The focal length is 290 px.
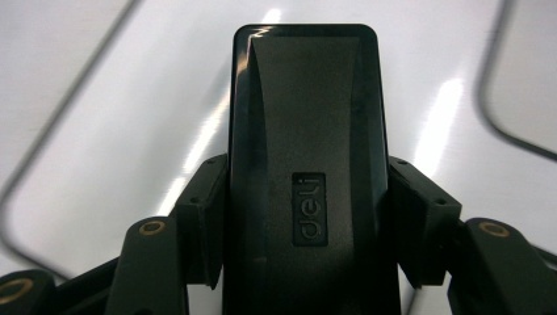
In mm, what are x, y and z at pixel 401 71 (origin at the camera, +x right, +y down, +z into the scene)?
(60, -42, 138)

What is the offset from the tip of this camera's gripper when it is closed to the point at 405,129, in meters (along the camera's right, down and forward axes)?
(0.049, -0.021, 0.019)

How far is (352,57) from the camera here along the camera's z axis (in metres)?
0.085

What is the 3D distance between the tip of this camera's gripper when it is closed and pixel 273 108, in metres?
0.040

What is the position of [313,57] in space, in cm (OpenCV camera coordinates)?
(1.0, -3.0, 8.5)

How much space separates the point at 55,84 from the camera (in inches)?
5.56

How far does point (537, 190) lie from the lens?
124mm

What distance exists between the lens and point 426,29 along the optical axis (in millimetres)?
142

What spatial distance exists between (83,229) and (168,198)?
0.040 meters

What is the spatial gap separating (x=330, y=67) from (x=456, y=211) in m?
0.050

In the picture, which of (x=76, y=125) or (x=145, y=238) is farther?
(x=76, y=125)

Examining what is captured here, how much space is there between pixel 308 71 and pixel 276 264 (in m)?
0.055

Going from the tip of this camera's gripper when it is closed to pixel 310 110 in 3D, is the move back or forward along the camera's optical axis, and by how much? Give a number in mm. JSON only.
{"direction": "back", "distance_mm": 32}

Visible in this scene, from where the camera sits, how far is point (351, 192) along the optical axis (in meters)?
0.076

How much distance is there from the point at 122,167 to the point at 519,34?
20.2 centimetres

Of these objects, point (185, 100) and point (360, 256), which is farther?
point (185, 100)

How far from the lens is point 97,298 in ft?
0.188

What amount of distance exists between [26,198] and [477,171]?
20.5 cm

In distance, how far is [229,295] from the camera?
72 mm

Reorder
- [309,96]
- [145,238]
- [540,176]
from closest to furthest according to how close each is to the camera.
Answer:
[145,238] < [309,96] < [540,176]

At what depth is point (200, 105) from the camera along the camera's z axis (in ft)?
0.449

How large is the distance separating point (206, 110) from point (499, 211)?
140mm

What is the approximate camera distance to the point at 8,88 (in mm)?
141

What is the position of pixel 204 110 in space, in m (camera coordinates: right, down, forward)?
(-0.036, -0.022, 0.136)

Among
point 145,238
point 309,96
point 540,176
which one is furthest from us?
point 540,176

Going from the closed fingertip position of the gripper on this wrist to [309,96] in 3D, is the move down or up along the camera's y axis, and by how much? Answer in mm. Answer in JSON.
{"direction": "up", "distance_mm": 25}

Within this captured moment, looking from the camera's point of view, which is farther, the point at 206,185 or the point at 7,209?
the point at 7,209
